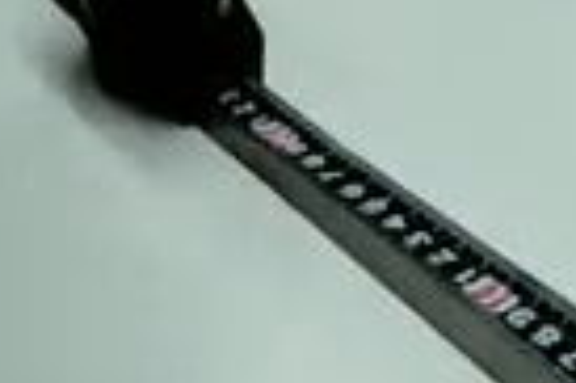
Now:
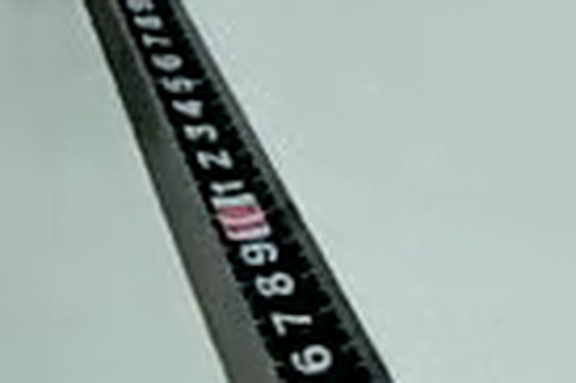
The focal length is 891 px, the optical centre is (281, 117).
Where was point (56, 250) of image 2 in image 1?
[346, 372]
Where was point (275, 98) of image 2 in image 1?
[447, 196]
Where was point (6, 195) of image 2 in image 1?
[272, 342]
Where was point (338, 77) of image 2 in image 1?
[485, 165]
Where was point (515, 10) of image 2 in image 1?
out of view
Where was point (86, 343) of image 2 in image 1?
out of view
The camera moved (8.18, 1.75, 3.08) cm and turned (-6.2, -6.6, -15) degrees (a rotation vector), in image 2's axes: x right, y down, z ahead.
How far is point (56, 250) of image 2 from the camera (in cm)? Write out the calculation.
Match in image 1: (346, 372)
Lens distortion: too large to triangulate
Depth ~ 20.3 cm
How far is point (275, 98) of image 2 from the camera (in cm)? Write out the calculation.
Match in image 1: (447, 196)
Lens distortion: small
With the camera's turn undone = (447, 196) rotated by (6.2, 6.6, 15) degrees = (539, 156)
Disparity in x = 539 - 275 = 264 px
Pixels from centre = 539 - 281 = 258 px
Depth = (focal length * move right - pixels from centre * move ahead) / disparity = (891 * 8.18 - 258 * 3.08) / 264 = (7288.38 - 794.64) / 264 = 6493.74 / 264 = 24.6 cm
